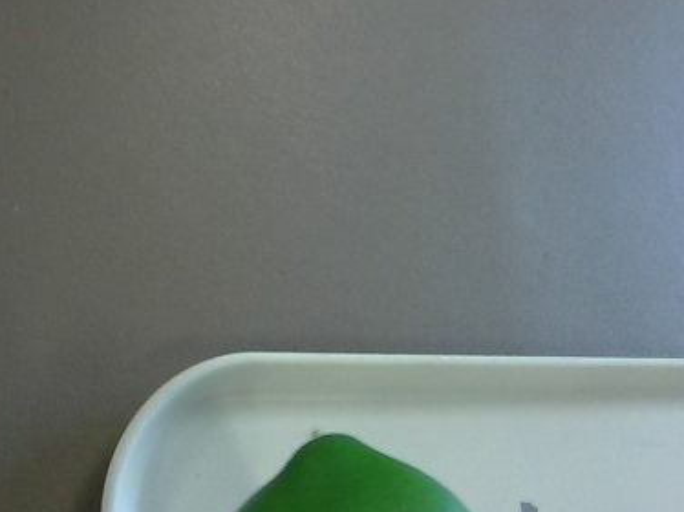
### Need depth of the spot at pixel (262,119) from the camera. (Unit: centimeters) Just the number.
23.8

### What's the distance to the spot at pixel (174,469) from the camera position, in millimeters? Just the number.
199

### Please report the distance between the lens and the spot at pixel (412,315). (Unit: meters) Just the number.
0.240

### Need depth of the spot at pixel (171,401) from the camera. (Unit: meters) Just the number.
0.196

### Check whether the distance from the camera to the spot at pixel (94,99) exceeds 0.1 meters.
yes

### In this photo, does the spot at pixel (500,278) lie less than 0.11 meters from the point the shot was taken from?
no

